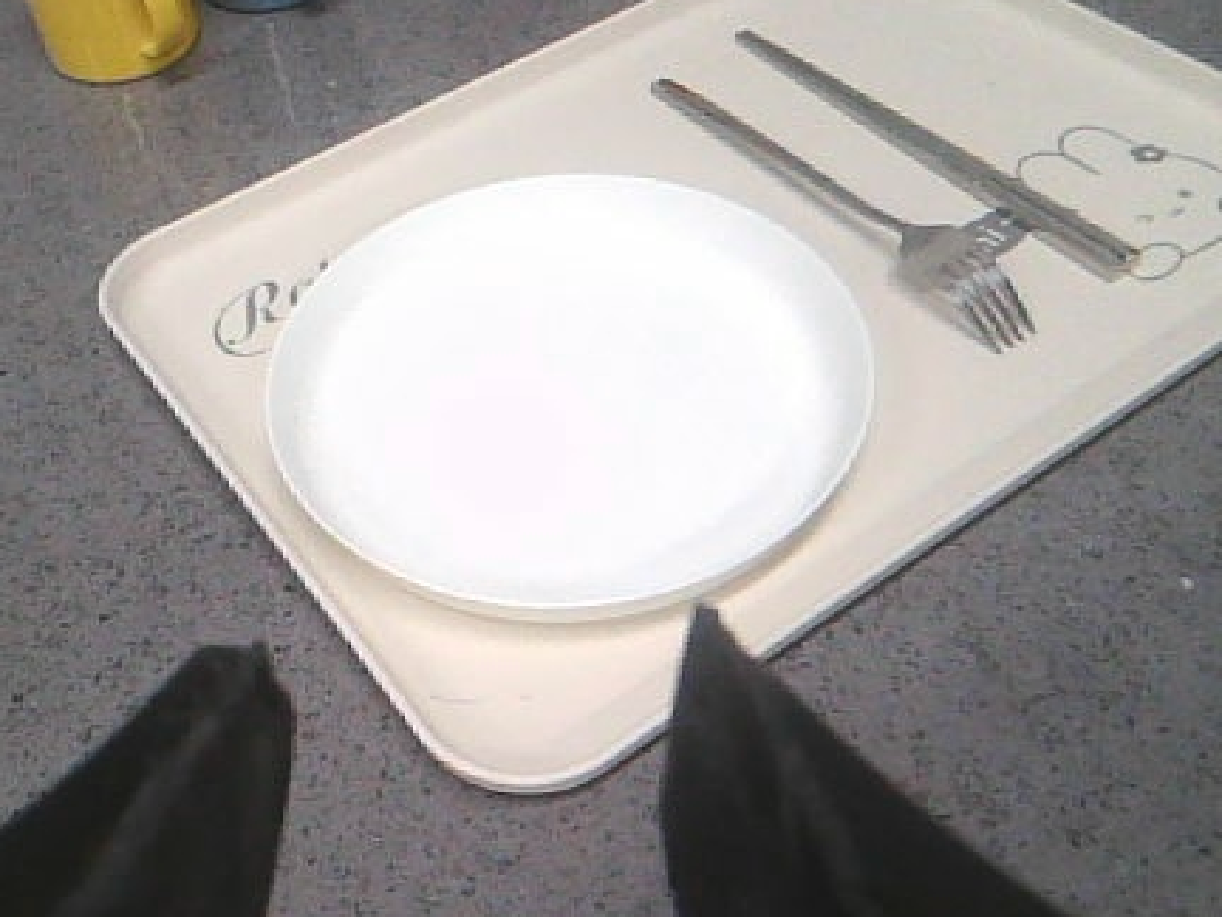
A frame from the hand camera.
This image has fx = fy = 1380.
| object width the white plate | 7.1 in. |
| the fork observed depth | 18.0 in. |
